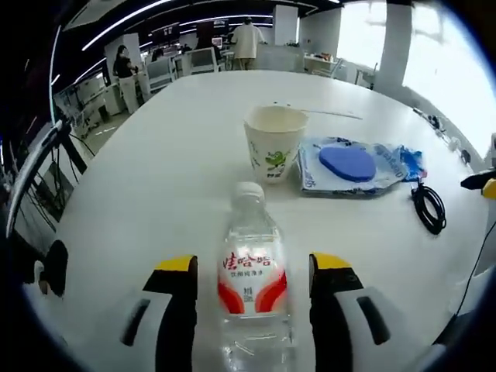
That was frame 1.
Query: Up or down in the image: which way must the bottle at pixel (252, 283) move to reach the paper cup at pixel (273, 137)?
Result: Up
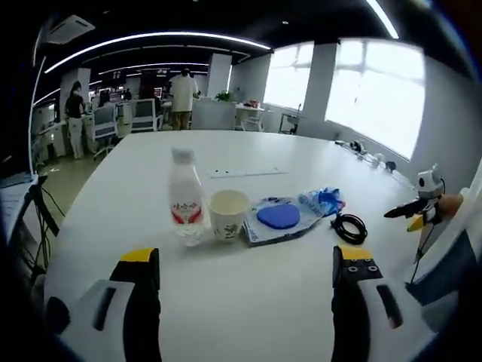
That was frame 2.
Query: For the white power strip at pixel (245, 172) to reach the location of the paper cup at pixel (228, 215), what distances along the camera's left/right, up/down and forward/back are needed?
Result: 2.6 cm left / 7.8 cm down / 30.7 cm back
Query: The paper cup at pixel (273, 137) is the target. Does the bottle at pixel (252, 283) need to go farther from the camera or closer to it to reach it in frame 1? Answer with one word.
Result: Farther
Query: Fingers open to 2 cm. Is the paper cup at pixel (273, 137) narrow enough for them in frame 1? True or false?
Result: False
